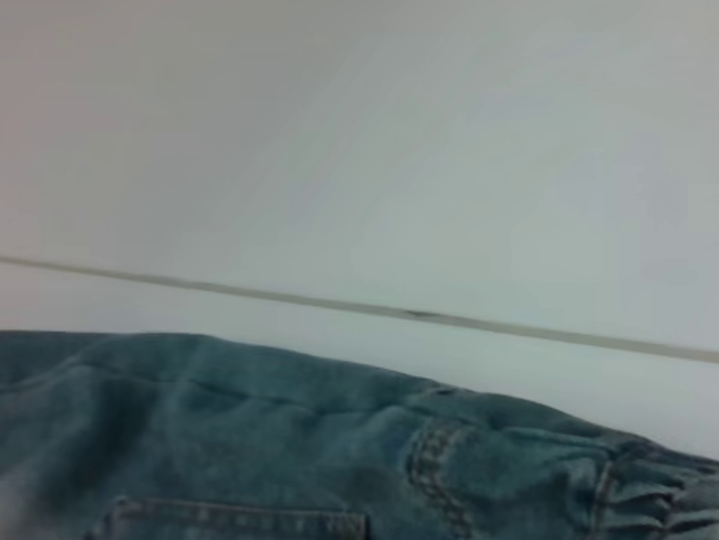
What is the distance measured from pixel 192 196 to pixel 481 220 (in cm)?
16.3

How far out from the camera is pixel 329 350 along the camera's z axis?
0.398m

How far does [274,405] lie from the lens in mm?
345

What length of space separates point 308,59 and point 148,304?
18.8 cm

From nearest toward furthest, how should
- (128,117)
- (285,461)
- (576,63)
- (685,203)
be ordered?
(285,461)
(685,203)
(576,63)
(128,117)

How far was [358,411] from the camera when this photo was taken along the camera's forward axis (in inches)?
12.77

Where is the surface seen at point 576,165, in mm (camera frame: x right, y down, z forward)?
(99, -47, 428)

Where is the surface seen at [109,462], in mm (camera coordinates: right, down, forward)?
(-97, 75, 370)

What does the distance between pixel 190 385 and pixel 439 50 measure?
0.249 meters

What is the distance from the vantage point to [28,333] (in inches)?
17.38

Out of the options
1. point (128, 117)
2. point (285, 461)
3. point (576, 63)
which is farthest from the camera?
point (128, 117)

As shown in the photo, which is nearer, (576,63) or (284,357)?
(284,357)

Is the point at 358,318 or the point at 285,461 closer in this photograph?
the point at 285,461

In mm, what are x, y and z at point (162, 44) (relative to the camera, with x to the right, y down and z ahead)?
(-126, -145, 623)

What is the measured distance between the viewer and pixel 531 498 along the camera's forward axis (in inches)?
10.85

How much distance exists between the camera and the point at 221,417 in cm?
35.4

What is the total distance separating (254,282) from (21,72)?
30.8 centimetres

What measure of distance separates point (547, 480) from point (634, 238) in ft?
0.487

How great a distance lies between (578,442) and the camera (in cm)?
27.8

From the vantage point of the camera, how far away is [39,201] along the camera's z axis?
54.0cm

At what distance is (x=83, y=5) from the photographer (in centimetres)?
69.4

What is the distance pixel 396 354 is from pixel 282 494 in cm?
8.3

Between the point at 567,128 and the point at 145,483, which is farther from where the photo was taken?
the point at 567,128
